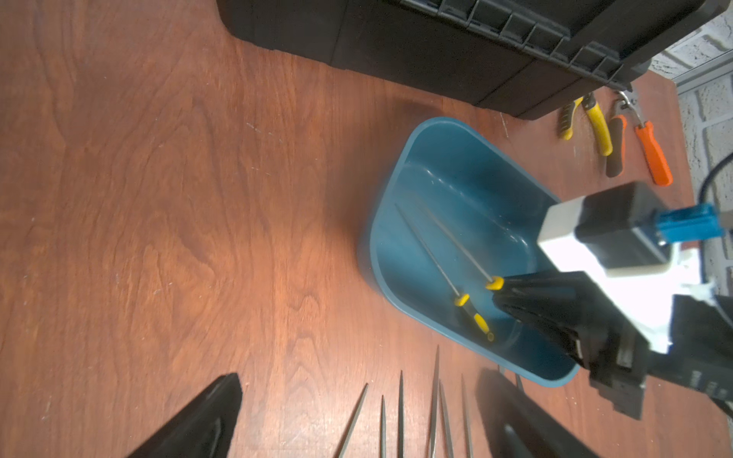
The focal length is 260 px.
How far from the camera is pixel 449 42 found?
22.0 cm

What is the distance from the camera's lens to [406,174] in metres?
0.275

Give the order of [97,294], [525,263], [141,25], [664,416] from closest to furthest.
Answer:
1. [97,294]
2. [141,25]
3. [525,263]
4. [664,416]

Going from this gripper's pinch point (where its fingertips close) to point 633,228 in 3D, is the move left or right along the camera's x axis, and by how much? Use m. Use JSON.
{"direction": "right", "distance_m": 0.133}

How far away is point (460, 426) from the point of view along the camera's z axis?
0.874 ft

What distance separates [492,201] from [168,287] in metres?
0.314

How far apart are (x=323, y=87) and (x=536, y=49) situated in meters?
0.192

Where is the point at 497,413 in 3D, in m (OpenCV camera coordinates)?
(0.044, 0.055, 0.084)

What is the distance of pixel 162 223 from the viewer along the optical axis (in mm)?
200

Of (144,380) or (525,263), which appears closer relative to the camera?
(144,380)

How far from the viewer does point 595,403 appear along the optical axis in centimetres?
33.8

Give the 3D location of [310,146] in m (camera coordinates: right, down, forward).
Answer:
(-0.050, -0.077, 0.246)

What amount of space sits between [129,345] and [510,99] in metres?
0.426

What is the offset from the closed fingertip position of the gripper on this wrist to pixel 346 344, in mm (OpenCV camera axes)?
(-15, 46, 142)

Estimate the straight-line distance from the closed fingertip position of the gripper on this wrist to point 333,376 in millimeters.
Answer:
153

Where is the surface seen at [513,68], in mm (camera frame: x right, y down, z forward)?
(147, -150, 249)

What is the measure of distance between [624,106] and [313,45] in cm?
51.7

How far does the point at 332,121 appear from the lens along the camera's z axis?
0.842 feet

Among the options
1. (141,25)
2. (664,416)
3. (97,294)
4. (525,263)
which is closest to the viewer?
(97,294)

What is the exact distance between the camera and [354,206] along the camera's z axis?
0.835ft

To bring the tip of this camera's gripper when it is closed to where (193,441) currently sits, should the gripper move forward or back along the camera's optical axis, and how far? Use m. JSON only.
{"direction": "back", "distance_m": 0.034}

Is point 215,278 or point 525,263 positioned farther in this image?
point 525,263

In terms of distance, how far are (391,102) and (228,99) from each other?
0.534 ft

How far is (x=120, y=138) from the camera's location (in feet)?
0.645

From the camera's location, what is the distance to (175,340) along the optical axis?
0.193 metres

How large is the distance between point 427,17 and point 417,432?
34.0cm
